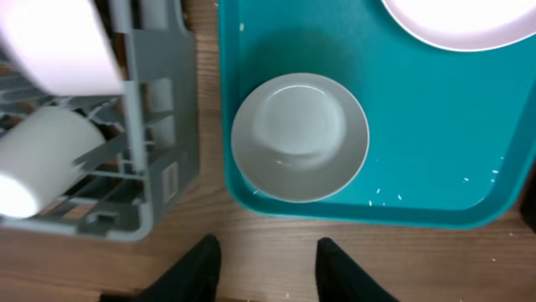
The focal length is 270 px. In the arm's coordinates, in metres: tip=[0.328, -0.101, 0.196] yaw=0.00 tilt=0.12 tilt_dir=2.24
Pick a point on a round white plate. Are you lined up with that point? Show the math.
Round white plate: pixel (300, 139)
Spot straight below the gripper: (282, 117)
Error right in the picture: about 0.018 m
Error up in the picture: about -0.023 m
Picture right, in the arm's axes = (cos(yaw), sin(yaw)) = (cos(0.00), sin(0.00)) = (1.000, 0.000)
Picture up, in the arm's axes = (-sin(yaw), cos(yaw)) = (0.000, 1.000)
Move = error right * picture right + error up * picture up = 0.018 * (1.000, 0.000) + (-0.023) * (0.000, 1.000) = (0.018, -0.023) m
Target = tip + move = (0.328, -0.101) + (0.018, -0.023) = (0.346, -0.124) m
Length of the move = sqrt(0.018^2 + (-0.023)^2) = 0.029 m
Lined up (within 0.02 m)? 0.029 >= 0.02, so no
